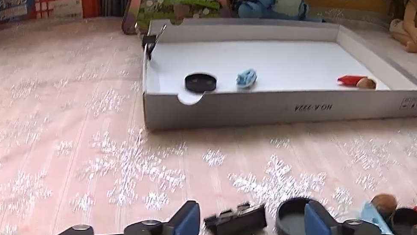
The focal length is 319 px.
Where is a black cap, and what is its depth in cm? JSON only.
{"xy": [200, 82], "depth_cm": 32.8}
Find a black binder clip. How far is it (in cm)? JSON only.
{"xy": [238, 223], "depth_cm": 18.1}
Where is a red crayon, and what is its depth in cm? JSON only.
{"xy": [351, 79], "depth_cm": 37.2}
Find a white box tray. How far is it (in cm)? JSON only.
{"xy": [282, 114], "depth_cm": 28.2}
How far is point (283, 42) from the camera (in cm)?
47.6
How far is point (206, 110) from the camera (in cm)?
26.0
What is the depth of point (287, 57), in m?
0.426
